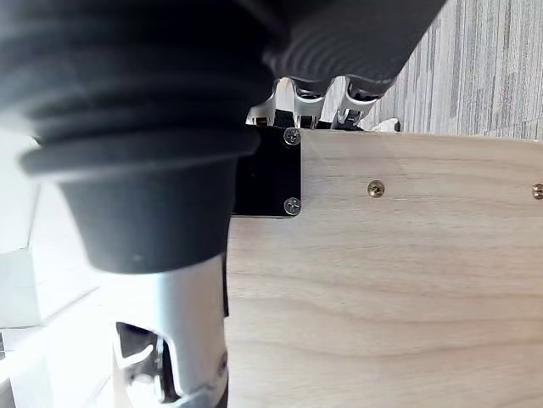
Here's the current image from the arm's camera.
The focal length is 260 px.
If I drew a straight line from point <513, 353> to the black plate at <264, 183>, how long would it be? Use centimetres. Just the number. 17.7
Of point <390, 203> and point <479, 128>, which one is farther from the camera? point <479, 128>
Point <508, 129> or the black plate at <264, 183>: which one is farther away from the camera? point <508, 129>
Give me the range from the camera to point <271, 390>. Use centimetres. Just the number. 14.2
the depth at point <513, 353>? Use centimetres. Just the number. 14.5
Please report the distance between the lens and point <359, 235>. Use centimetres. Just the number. 14.3
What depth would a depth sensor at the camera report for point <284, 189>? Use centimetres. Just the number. 13.4
